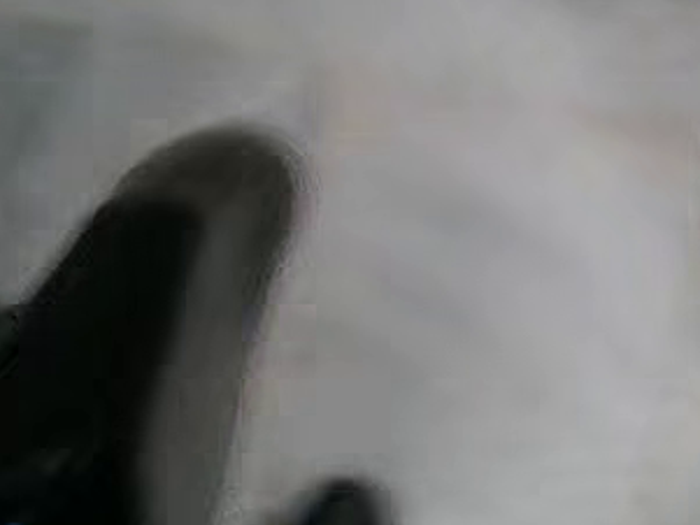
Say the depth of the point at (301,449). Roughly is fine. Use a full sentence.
From where the picture was taken, the point at (301,449) is about 0.72 meters away.
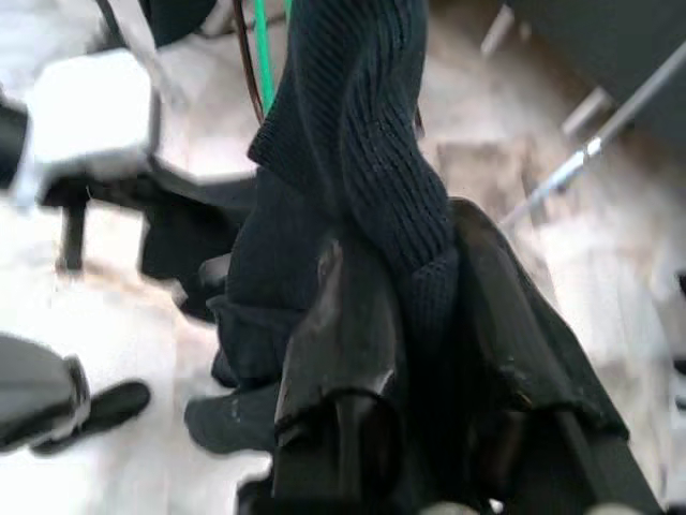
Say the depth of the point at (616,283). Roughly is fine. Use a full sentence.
From where the picture was taken, the point at (616,283) is about 1.15 meters away.
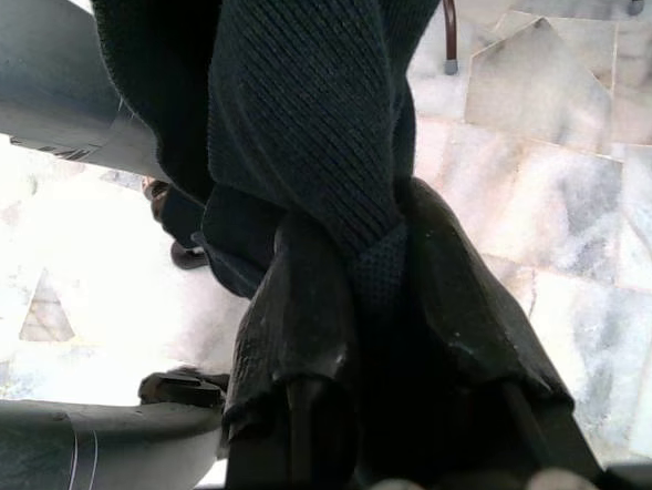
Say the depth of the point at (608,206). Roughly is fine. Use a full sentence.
From where the picture was taken, the point at (608,206) is about 0.89 meters away.
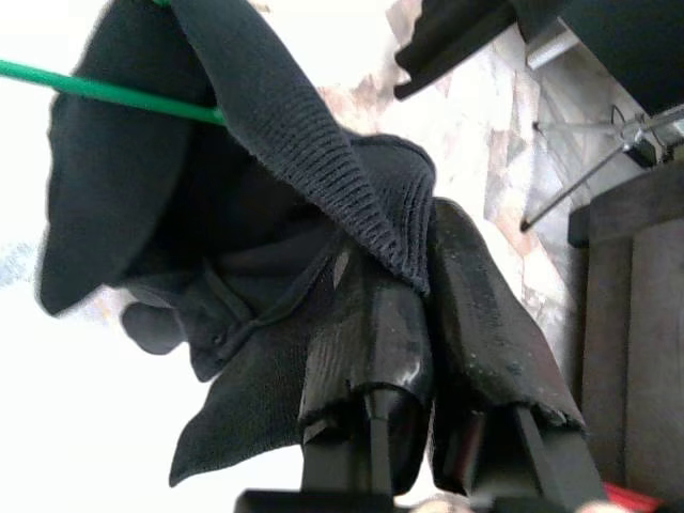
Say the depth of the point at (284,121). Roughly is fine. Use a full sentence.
From where the picture was taken, the point at (284,121) is about 0.08 meters away.
